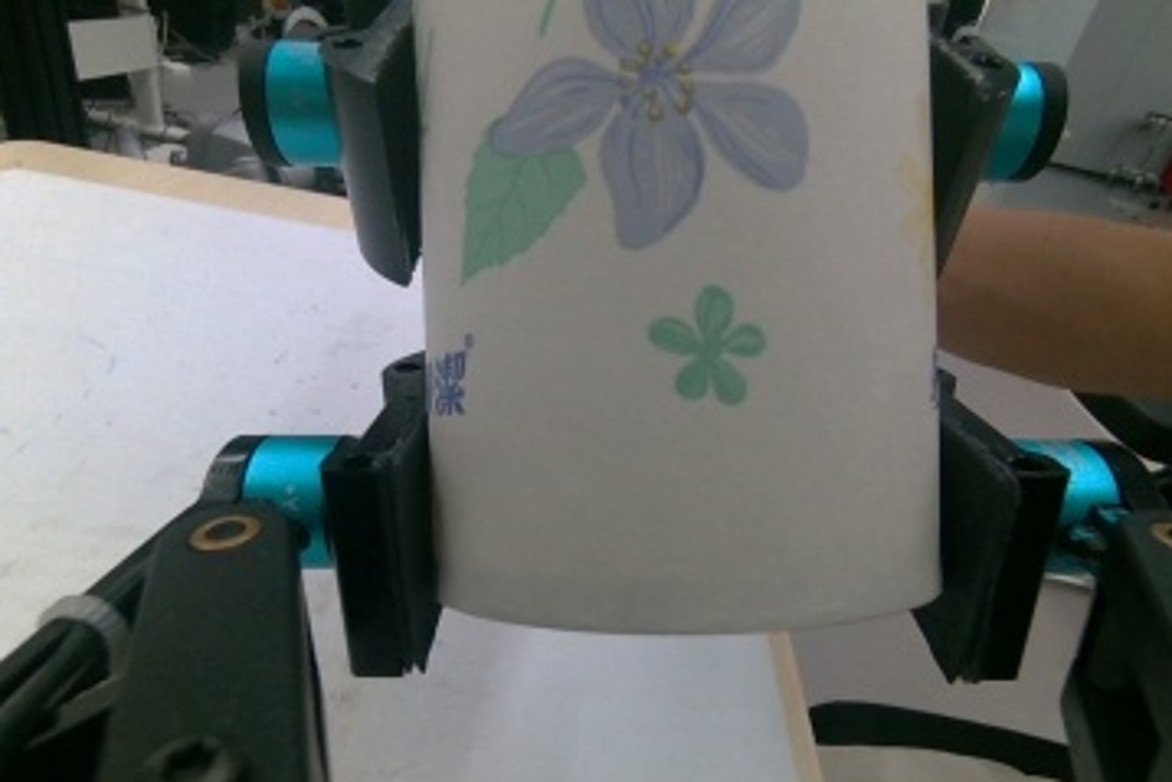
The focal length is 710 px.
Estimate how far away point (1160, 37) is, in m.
3.98
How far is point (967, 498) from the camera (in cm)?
8.0
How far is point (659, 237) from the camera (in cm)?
7.0
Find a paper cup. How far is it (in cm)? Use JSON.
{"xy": [679, 309], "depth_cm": 7.0}
